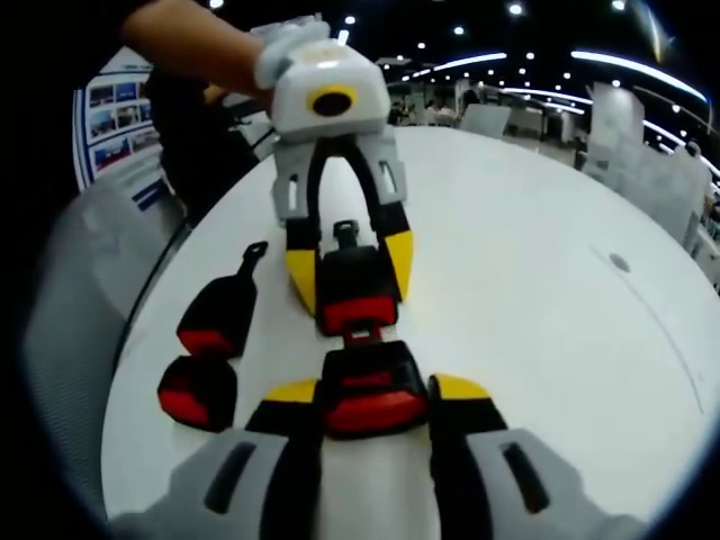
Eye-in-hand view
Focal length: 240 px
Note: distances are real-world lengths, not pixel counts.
The spot at pixel [178, 271] and the spot at pixel [239, 348] are 0.197 meters apart.
As the crow flies, the spot at pixel [533, 137] to the spot at pixel [258, 353] is 6.336 meters.
Between the spot at pixel [239, 348] and the spot at pixel [203, 280], the one that lies farther from the camera is the spot at pixel [203, 280].
Comparing how far the spot at pixel [533, 137] and the spot at pixel [178, 271] are from the camera, the farther is the spot at pixel [533, 137].
The scene depth at the spot at pixel [367, 333] is 0.144 meters.
As the crow flies, the spot at pixel [203, 280] to the spot at pixel [367, 333] is 0.198 meters.
